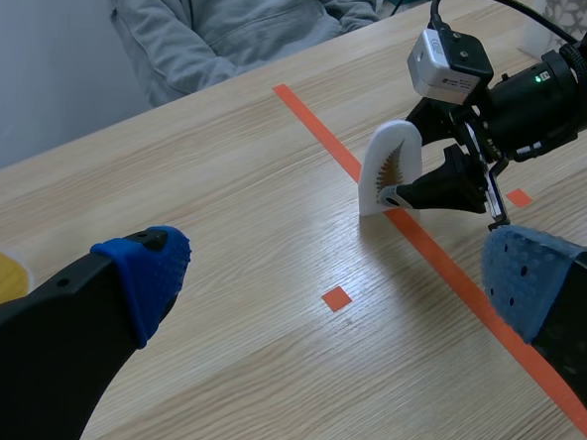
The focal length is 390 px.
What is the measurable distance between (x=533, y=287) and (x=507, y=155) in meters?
0.236

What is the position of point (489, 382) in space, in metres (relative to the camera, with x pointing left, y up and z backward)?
(-0.150, -0.124, -0.288)

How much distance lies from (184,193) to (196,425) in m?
0.250

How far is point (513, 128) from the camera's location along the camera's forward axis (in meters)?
0.279

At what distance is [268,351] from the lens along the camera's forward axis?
326 mm

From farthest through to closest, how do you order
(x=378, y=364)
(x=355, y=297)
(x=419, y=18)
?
(x=419, y=18) → (x=355, y=297) → (x=378, y=364)

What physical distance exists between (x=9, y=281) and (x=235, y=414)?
22.7 cm

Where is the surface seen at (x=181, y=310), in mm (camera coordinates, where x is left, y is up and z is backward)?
(103, -84, -360)

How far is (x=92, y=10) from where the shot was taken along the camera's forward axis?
34.38 inches

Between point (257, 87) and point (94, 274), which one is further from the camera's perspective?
point (257, 87)

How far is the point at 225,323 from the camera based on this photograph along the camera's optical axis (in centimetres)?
34.7

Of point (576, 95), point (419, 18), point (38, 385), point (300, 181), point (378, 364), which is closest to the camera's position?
point (38, 385)

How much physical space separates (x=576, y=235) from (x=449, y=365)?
183 millimetres

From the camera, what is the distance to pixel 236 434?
0.290m

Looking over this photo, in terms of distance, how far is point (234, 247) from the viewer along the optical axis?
1.302 feet

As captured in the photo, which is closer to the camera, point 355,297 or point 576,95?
point 576,95

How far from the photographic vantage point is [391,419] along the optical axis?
11.09 inches

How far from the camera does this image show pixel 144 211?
443 millimetres

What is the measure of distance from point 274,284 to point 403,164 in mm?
162

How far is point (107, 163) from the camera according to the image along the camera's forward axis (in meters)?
0.504

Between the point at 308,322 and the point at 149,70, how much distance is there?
2.129 feet

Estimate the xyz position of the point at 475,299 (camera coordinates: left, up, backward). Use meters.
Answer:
(-0.157, -0.069, -0.329)
